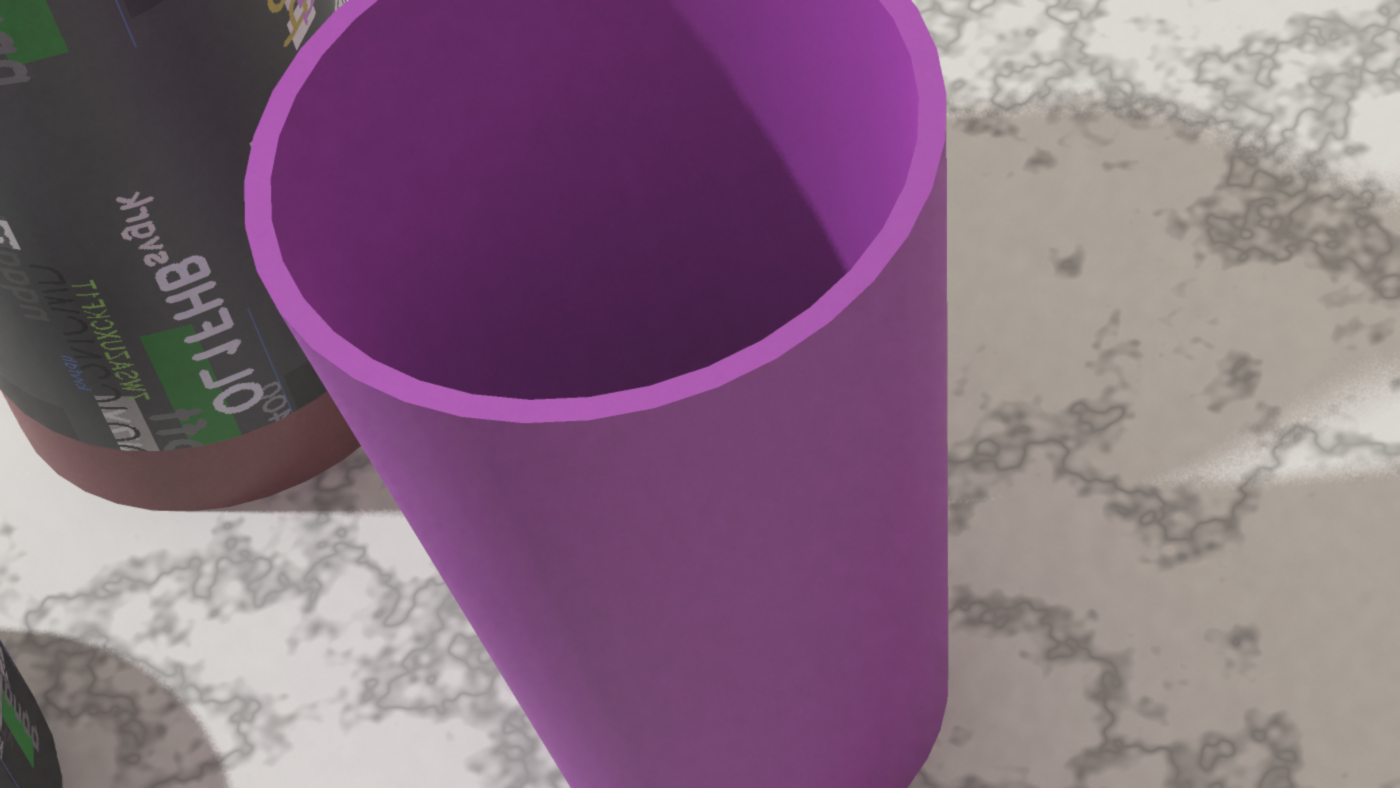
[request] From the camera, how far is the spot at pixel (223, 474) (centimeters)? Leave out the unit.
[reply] 48.0
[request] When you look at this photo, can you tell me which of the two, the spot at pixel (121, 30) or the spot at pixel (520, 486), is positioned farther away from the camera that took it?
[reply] spot at pixel (121, 30)
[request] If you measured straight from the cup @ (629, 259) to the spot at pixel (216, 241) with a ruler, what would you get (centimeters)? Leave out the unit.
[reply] 5.9
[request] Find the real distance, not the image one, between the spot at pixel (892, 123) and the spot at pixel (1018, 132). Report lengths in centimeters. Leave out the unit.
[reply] 12.7
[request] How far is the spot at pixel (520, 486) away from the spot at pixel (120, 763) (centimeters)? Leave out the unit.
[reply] 13.0
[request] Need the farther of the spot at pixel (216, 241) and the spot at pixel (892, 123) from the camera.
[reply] spot at pixel (216, 241)
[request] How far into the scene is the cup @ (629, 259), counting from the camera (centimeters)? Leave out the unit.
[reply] 42.6
